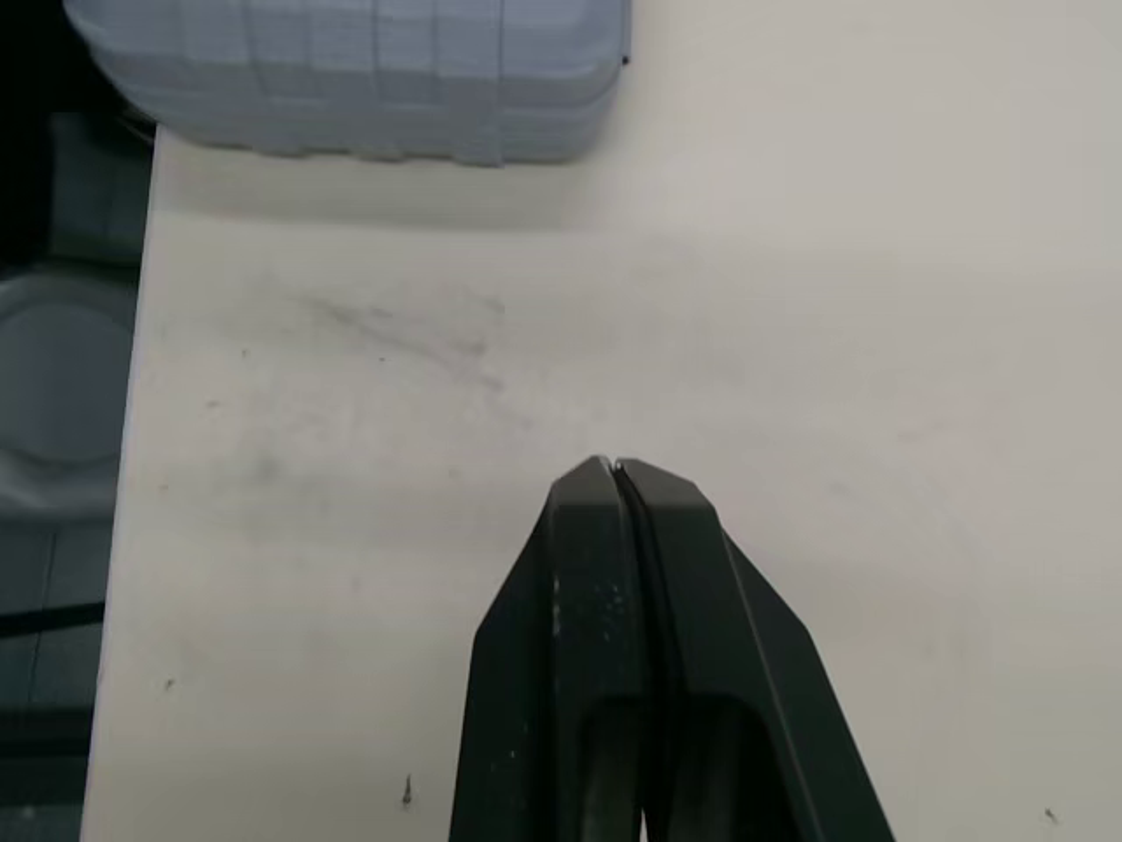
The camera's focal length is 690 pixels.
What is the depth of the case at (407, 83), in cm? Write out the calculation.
Physical size ≈ 11.2 cm
Opposite edges: (113, 83), (616, 83)
Size in the image = 616 - 113 = 503 px
Depth = focal length × physical size / size in the image = 690 × 11.2 / 503 = 15.4 cm
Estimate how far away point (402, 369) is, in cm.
17.2
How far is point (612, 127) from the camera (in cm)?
17.6
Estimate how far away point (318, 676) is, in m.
0.16
